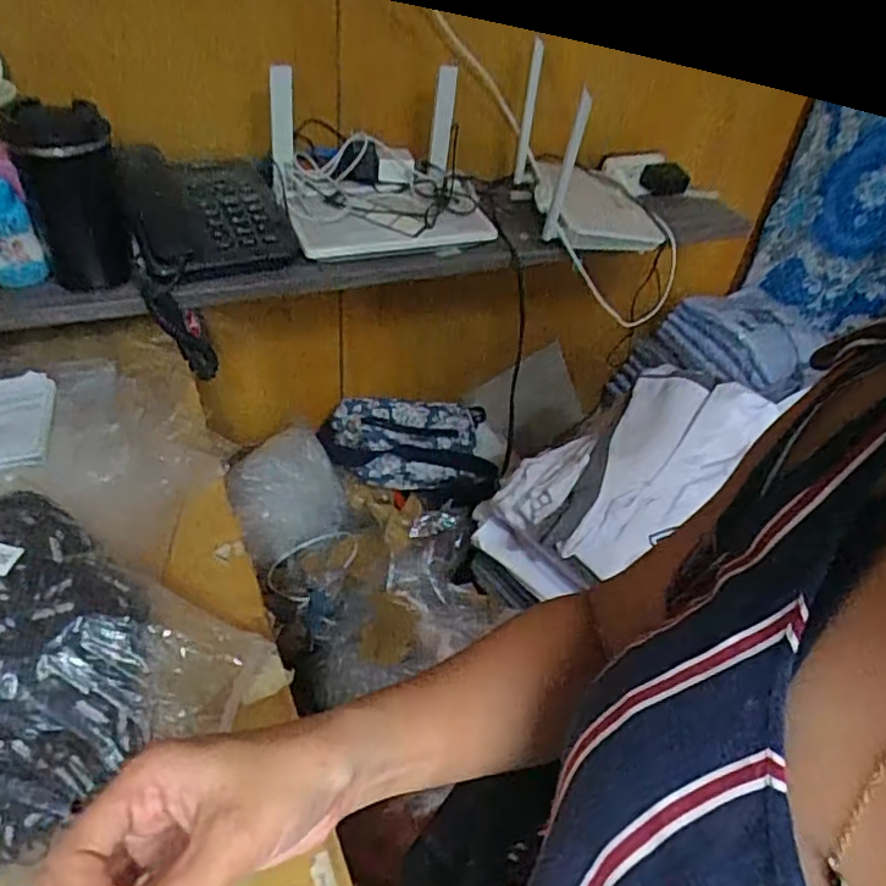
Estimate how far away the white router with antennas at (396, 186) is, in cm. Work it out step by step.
Opposite edges: (273, 190), (474, 192)
Real span ≈ 22.7 cm
Span in the image = √((474 − 273)² + (192 − 190)²) = 201 px
Focal length ≈ 680 px
Distance = focal length × real span / span in the image = 680 × 22.7 / 201 = 76.8 cm
